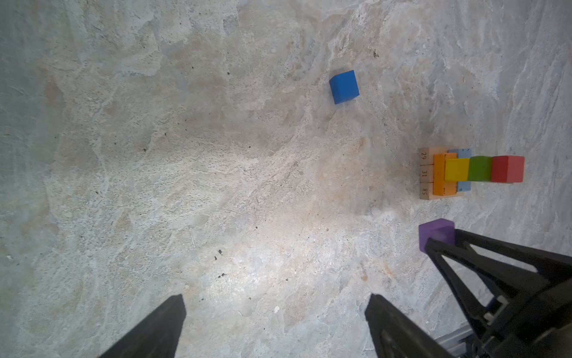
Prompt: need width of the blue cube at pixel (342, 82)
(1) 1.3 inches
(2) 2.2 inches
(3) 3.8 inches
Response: 1

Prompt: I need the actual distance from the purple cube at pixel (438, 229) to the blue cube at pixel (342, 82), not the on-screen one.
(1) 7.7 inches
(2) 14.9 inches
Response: 1

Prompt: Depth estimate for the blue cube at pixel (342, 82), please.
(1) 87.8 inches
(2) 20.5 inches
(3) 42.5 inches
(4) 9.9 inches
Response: 4

